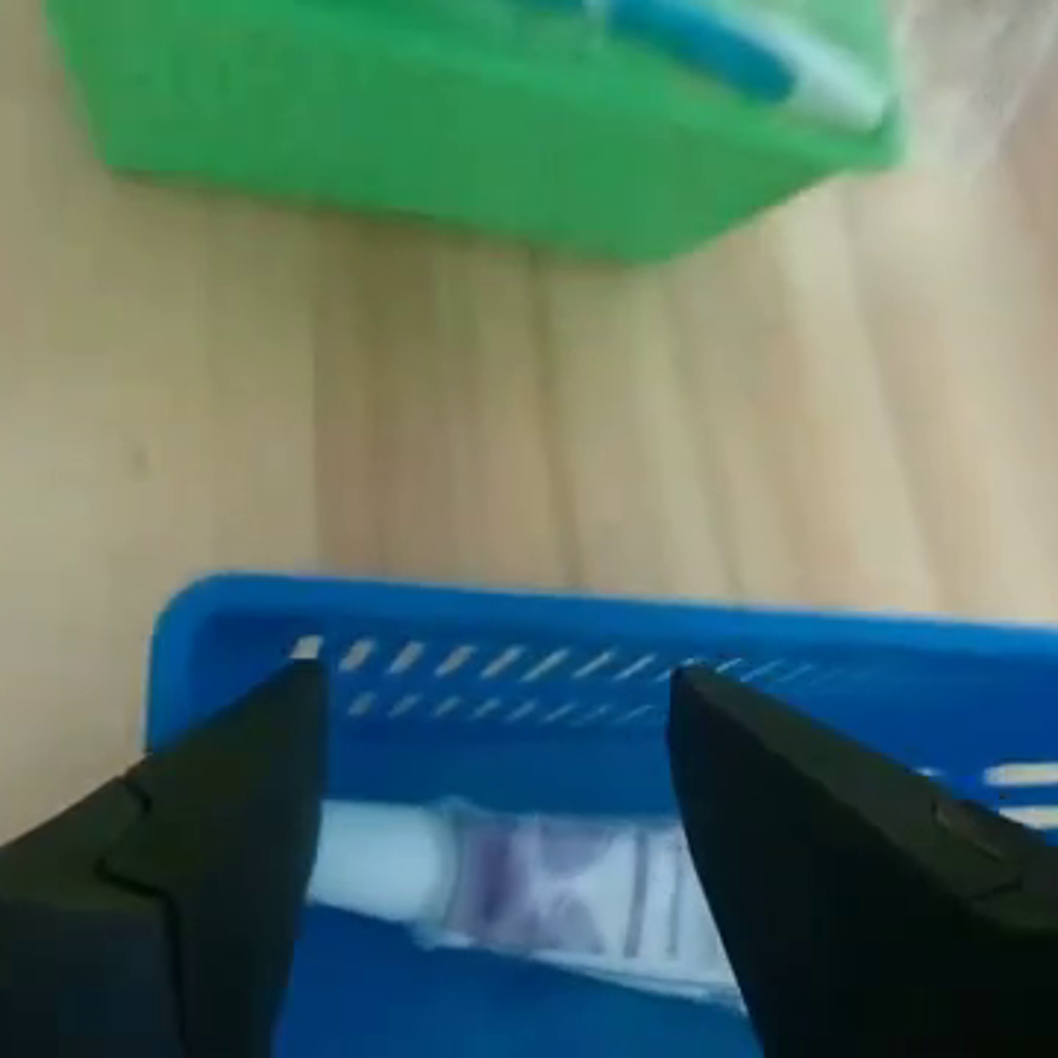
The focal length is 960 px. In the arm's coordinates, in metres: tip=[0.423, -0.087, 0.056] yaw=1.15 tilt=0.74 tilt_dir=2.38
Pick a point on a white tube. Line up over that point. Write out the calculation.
White tube: pixel (521, 877)
Where the gripper would land: (395, 744)
Offset right in the picture ≈ 0.019 m
Offset up in the picture ≈ -0.020 m
Picture right, in the arm's axes = (cos(yaw), sin(yaw)) = (cos(1.15), sin(1.15)) = (0.408, 0.913)
Picture up, in the arm's axes = (-sin(yaw), cos(yaw)) = (-0.913, 0.408)
Move = offset right · picture right + offset up · picture up = 0.019 · (0.408, 0.913) + (-0.020) · (-0.913, 0.408) = (0.026, 0.009) m
Target = tip + move = (0.423, -0.087) + (0.026, 0.009) = (0.449, -0.078) m
Length of the move = √(0.026² + 0.009²) = 0.028 m
Already lined up (within 0.02 m)? 0.028 ≥ 0.02, so no
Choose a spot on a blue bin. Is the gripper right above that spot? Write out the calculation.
Blue bin: pixel (674, 639)
Where the gripper would land: (395, 744)
Offset right in the picture ≈ 0.028 m
Offset up in the picture ≈ 0.011 m
Picture right, in the arm's axes = (cos(yaw), sin(yaw)) = (cos(1.15), sin(1.15)) = (0.408, 0.913)
Picture up, in the arm's axes = (-sin(yaw), cos(yaw)) = (-0.913, 0.408)
Move = offset right · picture right + offset up · picture up = 0.028 · (0.408, 0.913) + 0.011 · (-0.913, 0.408) = (0.001, 0.030) m
Target = tip + move = (0.423, -0.087) + (0.001, 0.030) = (0.424, -0.057) m
Length of the move = √(0.001² + 0.030²) = 0.030 m
Lined up (within 0.02 m)? 0.030 ≥ 0.02, so no
